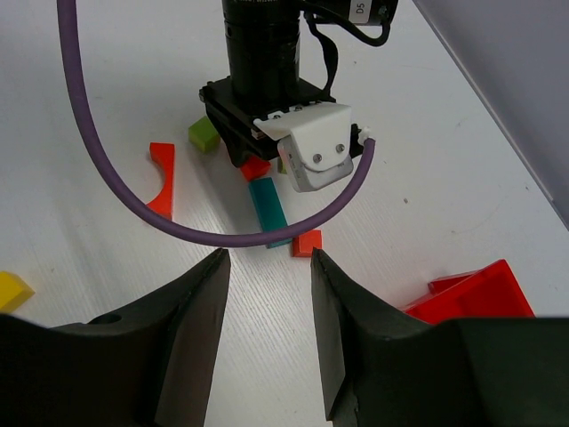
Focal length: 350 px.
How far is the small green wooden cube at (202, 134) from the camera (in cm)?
36.1
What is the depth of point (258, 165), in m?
0.379
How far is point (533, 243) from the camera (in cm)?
46.9
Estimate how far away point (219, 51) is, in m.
0.433
